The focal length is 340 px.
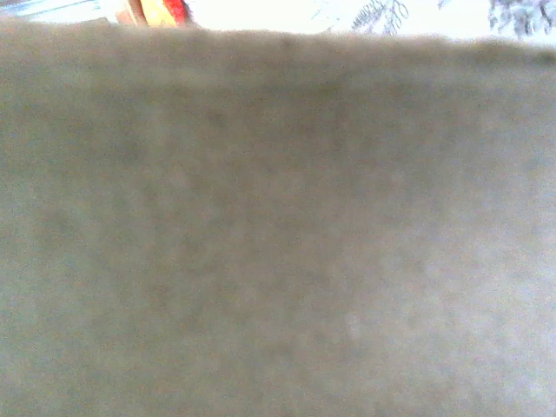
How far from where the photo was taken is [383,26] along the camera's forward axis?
0.118m

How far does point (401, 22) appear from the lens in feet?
0.365

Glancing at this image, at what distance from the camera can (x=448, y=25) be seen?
98mm

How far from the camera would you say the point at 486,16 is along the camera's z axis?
89 millimetres

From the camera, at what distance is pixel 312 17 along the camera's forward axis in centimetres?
14.8

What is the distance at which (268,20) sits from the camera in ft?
0.582

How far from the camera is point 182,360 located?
5.3cm
